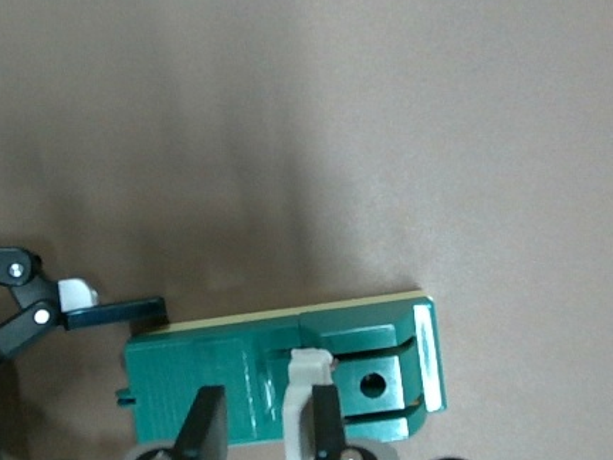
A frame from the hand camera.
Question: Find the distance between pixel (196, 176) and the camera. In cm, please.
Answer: Pixel (196, 176) sits about 23.3 cm away.

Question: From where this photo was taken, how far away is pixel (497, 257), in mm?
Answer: Close to 235 mm.

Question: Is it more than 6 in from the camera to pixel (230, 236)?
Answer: Yep

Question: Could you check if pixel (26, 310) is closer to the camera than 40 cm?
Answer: Yep

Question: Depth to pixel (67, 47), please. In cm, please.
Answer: 23.1 cm from the camera.

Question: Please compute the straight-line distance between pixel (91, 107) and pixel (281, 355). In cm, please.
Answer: The distance is about 13.2 cm.

